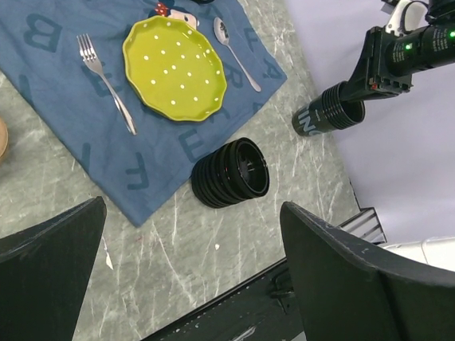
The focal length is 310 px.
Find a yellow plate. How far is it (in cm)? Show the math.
Location: (174, 67)
Opposite edges: (142, 21), (205, 118)
Size in the image = √((205 − 142)² + (118 − 21)²) = 116 px
True size ≈ 19.3 cm
Distance from the camera = focal length × true size ÷ size in the image = 310 × 19.3 ÷ 116 = 51.6 cm
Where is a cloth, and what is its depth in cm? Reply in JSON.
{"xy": [26, 20], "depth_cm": 43.3}
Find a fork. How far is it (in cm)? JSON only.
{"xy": [87, 49], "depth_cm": 47.2}
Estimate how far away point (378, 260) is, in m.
0.08
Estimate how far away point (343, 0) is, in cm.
72.0
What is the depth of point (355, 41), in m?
0.72
